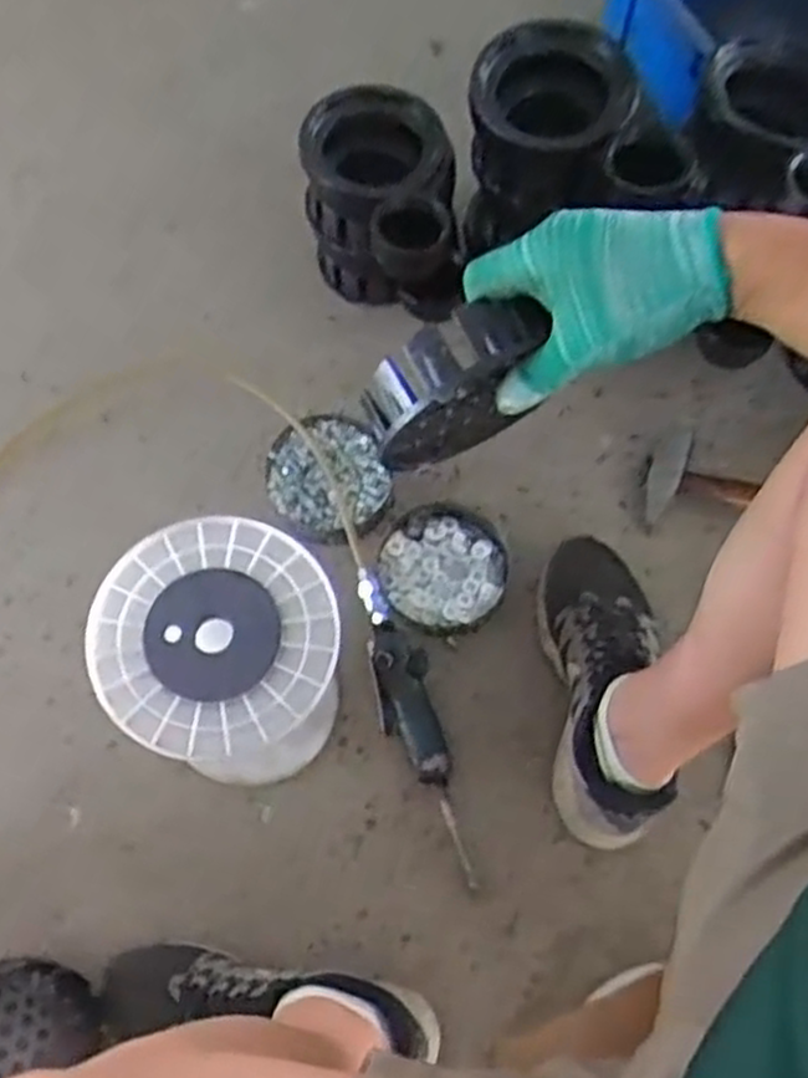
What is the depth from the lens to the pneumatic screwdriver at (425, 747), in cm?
91.3
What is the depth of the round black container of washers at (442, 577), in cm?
97.7
